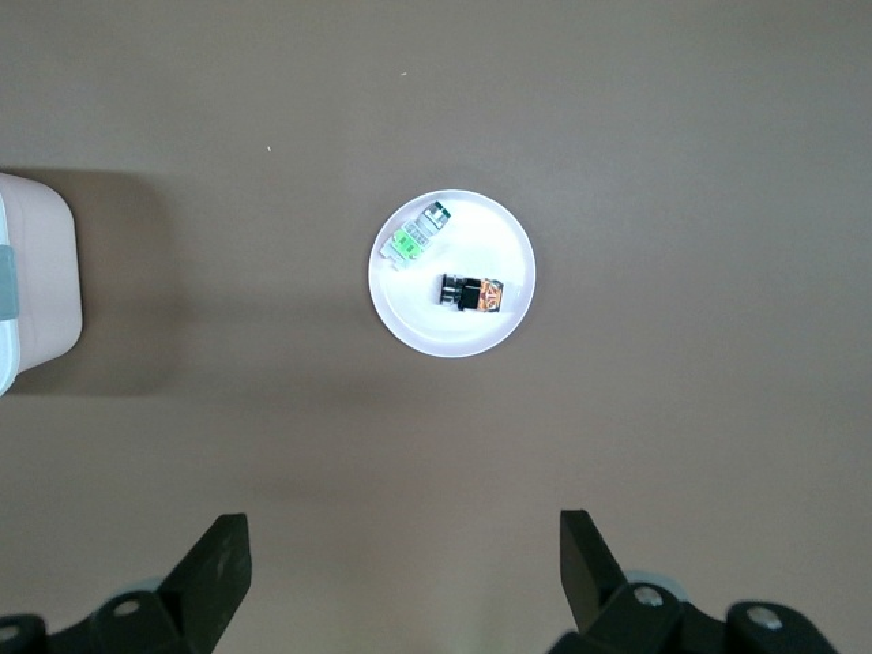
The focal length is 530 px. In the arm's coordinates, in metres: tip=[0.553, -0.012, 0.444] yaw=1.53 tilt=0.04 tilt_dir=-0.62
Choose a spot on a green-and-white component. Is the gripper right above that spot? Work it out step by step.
Green-and-white component: at (410, 239)
Going straight down, the gripper lands at: (434, 323)
Error right in the image ~ -0.023 m
Error up in the image ~ 0.095 m
Image right, in the arm's axes = (cos(yaw), sin(yaw)) = (cos(1.53), sin(1.53)) = (0.041, 0.999)
Image up, in the arm's axes = (-sin(yaw), cos(yaw)) = (-0.999, 0.041)
Move = error right * image right + error up * image up = -0.023 * (0.041, 0.999) + 0.095 * (-0.999, 0.041) = (-0.096, -0.019) m
Goal = tip + move = (0.553, -0.012) + (-0.096, -0.019) = (0.457, -0.031) m
Distance to move = sqrt((-0.096)**2 + (-0.019)**2) = 0.098 m
Lined up (within 0.02 m)? 0.098 >= 0.02, so no
